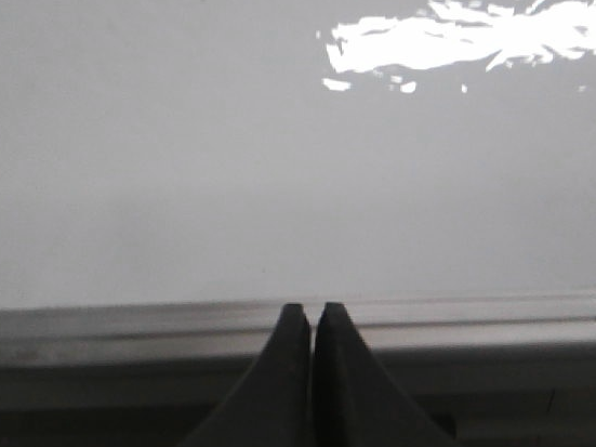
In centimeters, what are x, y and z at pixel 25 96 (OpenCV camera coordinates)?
(-10.6, -5.0, 21.1)

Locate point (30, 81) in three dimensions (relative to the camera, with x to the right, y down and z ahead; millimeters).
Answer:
(-105, -56, 212)

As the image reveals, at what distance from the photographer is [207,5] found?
0.692 feet

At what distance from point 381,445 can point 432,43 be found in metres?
0.173

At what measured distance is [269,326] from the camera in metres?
0.192

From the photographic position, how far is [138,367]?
0.622ft

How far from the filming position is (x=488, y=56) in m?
0.203

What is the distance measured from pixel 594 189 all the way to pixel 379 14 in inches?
4.14

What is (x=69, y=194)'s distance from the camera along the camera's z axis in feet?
0.674

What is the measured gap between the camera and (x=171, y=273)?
0.200 metres

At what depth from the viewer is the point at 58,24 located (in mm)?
213

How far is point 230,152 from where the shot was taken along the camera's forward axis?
8.04 inches

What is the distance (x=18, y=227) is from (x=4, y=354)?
0.045m

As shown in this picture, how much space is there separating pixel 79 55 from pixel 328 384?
18.0 centimetres

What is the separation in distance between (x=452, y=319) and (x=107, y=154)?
14.2 cm

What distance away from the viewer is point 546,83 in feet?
0.657

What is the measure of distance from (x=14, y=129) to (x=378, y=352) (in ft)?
0.528

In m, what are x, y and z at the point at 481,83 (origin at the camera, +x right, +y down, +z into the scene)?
(0.071, -0.054, 0.202)
